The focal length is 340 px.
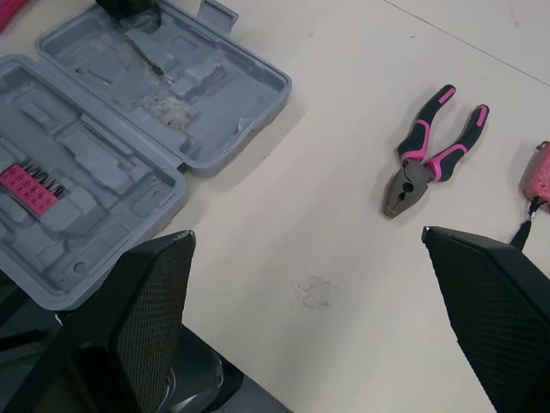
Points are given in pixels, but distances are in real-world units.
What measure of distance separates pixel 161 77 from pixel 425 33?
284 mm

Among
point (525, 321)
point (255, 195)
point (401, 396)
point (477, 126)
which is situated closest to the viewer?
point (525, 321)

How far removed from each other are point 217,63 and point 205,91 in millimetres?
30

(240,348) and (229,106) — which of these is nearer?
(240,348)

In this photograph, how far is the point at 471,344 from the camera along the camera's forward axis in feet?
0.26

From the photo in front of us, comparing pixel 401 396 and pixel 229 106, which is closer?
pixel 401 396

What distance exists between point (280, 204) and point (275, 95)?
0.10 metres

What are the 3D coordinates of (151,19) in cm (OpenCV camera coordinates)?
(-12.1, -17.9, 31.8)

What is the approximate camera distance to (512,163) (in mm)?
300

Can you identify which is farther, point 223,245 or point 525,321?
point 223,245

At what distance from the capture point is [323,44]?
1.127ft

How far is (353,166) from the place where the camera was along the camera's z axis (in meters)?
0.28

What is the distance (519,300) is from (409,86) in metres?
0.31

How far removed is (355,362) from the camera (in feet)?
0.73

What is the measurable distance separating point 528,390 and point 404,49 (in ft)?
1.19

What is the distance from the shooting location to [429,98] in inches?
12.80

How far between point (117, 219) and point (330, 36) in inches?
10.84

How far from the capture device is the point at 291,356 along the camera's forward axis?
0.22 metres

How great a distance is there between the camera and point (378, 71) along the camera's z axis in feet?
1.10

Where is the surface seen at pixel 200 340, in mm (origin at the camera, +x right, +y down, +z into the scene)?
(-53, 90, 227)

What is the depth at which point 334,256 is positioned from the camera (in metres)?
0.25

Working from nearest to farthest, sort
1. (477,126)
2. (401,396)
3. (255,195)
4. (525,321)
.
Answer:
1. (525,321)
2. (401,396)
3. (255,195)
4. (477,126)

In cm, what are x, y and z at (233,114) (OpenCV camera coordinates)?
(-3.8, -7.8, 28.5)
